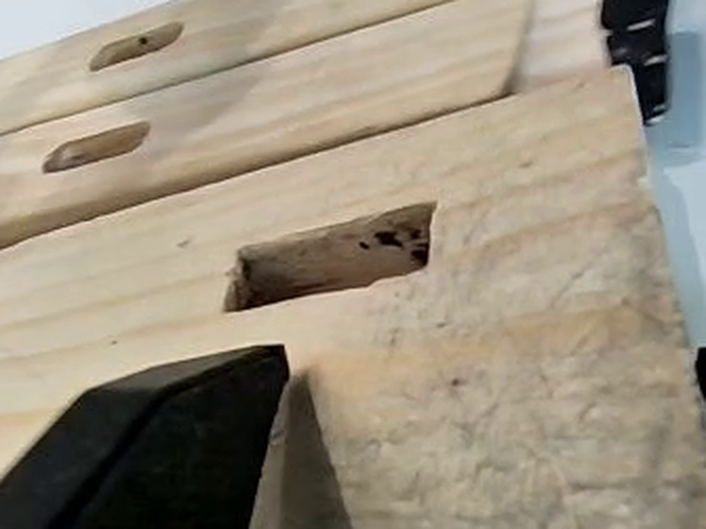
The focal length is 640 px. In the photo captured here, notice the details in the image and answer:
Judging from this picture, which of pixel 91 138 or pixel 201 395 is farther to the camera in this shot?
pixel 91 138

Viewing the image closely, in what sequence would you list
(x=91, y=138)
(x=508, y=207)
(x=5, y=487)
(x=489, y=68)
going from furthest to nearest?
1. (x=91, y=138)
2. (x=489, y=68)
3. (x=508, y=207)
4. (x=5, y=487)

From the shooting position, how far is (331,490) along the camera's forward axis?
9.1cm

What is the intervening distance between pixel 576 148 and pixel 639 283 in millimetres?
31

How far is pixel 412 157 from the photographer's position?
0.125 metres

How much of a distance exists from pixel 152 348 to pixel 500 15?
0.348ft

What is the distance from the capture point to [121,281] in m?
0.139

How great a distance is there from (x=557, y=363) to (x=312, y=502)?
40 mm

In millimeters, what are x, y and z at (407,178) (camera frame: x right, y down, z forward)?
(10, -16, 120)

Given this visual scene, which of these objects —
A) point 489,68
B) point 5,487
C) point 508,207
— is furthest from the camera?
point 489,68

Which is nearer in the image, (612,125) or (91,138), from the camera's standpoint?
(612,125)

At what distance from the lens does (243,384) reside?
0.090 metres

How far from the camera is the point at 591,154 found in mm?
105

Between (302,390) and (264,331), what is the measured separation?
1.5cm

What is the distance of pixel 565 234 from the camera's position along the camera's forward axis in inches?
3.80

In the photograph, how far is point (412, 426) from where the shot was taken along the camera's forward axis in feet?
0.297

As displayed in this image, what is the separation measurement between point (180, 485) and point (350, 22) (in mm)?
136

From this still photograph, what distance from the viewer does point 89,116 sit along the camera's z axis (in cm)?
19.7

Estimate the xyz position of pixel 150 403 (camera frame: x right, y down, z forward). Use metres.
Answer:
(-0.021, 0.015, 0.073)

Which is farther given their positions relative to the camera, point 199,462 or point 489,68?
point 489,68

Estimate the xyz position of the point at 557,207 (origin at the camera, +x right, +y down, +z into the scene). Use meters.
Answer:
(0.033, -0.009, 0.100)

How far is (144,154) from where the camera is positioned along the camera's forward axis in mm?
170

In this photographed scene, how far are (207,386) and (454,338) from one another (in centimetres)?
3.5
